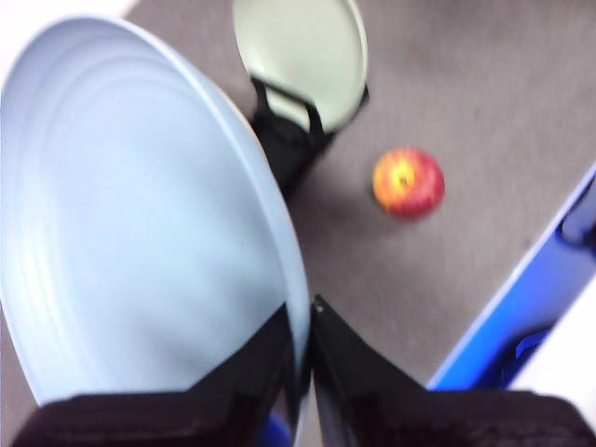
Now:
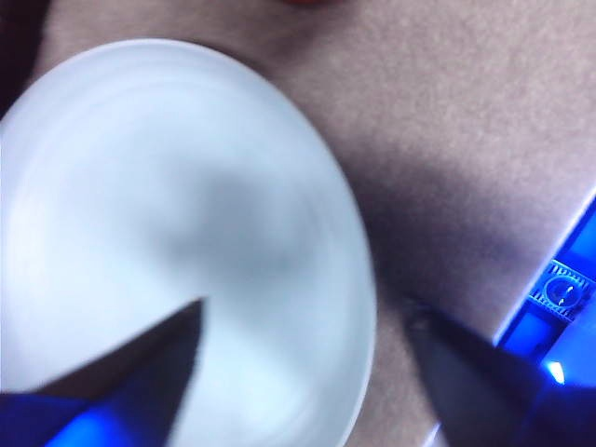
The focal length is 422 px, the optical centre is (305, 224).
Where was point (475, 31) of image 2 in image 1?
[464, 244]
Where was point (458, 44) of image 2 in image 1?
[457, 247]
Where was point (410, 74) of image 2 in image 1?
[439, 253]
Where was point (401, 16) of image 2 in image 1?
[438, 233]
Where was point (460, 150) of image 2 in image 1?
[455, 283]
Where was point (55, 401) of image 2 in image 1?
on the gripper
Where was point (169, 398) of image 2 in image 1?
on the gripper
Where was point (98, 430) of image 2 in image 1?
on the gripper
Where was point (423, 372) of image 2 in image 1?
on the gripper
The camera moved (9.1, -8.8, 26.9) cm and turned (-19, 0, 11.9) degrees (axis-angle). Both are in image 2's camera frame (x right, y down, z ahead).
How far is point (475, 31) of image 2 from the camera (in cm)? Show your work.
In image 1: (464, 244)
Lens distortion: small
Corrected for the turn = (464, 244) rotated by (19, 0, -11.9) degrees = (458, 66)
Parallax in y = 66 - 31 = 35 px
Pixels from centre = 66 - 224 = -158 px
Depth = (focal length * move down - pixels from centre * move ahead) / parallax = (422 * (-8.8) - (-158) * 26.9) / 35 = (-3713.6 - (-4250.2)) / 35 = 536.6 / 35 = 15.3 cm
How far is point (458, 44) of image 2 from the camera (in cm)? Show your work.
In image 1: (457, 247)
Lens distortion: small
Corrected for the turn = (457, 247) rotated by (19, 0, -11.9) degrees = (451, 71)
Parallax in y = 71 - 44 = 27 px
Pixels from centre = 71 - 224 = -153 px
Depth = (focal length * move down - pixels from centre * move ahead) / parallax = (422 * (-8.8) - (-153) * 26.9) / 27 = (-3713.6 - (-4115.7)) / 27 = 402.1 / 27 = 14.9 cm
